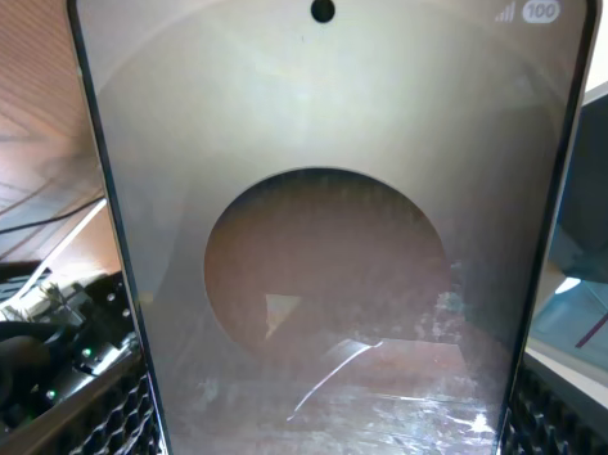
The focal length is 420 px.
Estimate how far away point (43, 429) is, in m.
0.06
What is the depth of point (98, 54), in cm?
7.2
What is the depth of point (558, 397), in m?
0.08
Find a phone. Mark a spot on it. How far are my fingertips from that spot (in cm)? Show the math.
Where the fingertips would meet: pixel (336, 371), depth ≈ 9.5 cm
Phone: pixel (333, 127), depth ≈ 7.5 cm
Ahead = object depth − fingertip depth = 7.5 − 9.5 = -2.0 cm
Right of the fingertips ≈ 0.0 cm
Down from the fingertips ≈ -5.1 cm
Straight-line distance = √(ahead² + right² + down²) = √((-2.0)² + 0.0² + (-5.1)²) = 5.5 cm
